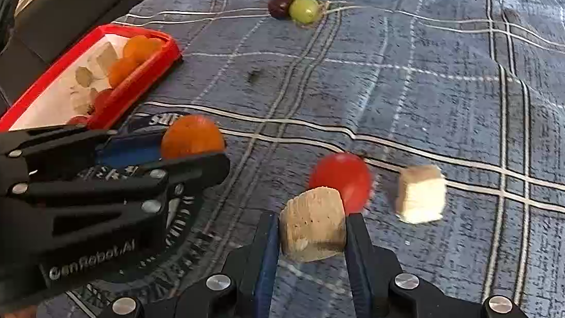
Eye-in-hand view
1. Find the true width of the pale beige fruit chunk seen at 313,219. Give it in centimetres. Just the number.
2.4
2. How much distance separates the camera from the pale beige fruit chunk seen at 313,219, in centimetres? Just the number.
11.2
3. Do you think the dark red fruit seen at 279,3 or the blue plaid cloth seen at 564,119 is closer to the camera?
blue plaid cloth
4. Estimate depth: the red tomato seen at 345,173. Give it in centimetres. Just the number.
14.5
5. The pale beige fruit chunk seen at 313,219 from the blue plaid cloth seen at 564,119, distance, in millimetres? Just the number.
175
